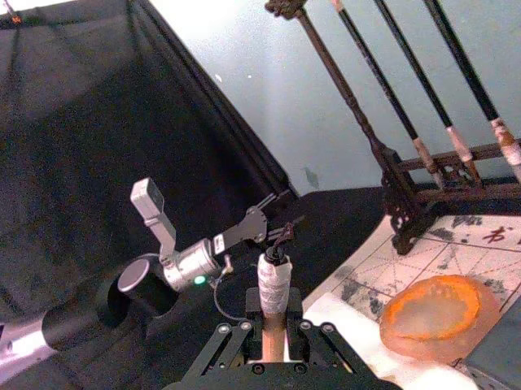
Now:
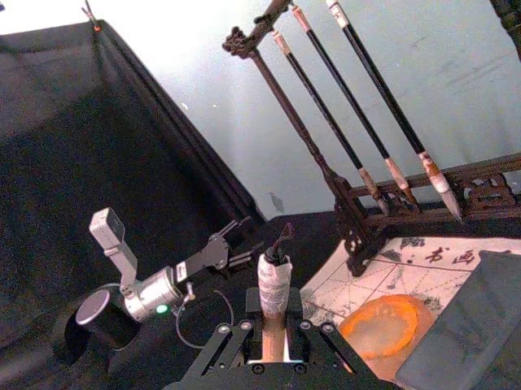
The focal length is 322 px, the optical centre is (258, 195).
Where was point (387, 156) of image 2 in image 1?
[450, 124]
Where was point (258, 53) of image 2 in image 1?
[305, 11]
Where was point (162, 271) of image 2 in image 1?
[200, 243]
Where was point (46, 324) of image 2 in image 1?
[91, 289]
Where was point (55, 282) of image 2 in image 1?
[96, 250]
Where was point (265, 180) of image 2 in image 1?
[301, 154]
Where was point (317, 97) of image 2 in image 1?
[370, 57]
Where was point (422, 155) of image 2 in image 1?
[494, 122]
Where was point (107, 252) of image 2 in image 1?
[147, 222]
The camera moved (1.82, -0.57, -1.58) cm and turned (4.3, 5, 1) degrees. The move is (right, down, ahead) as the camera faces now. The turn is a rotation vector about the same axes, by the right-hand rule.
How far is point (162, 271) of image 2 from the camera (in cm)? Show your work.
In image 1: (200, 243)
Lens distortion: small
With the camera's turn undone = (200, 243) rotated by (-4.3, -5, -1) degrees = (170, 271)
Shift in x = 170 − 162 = 8 px, too small to triangulate
Depth by eye ≈ 49.1 cm
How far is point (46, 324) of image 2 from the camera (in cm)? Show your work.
In image 1: (91, 289)
Lens distortion: small
With the camera's turn undone = (91, 289) rotated by (-4.3, -5, -1) degrees = (50, 325)
Shift in x = 50 − 46 = 4 px, too small to triangulate
Depth by eye ≈ 49.0 cm
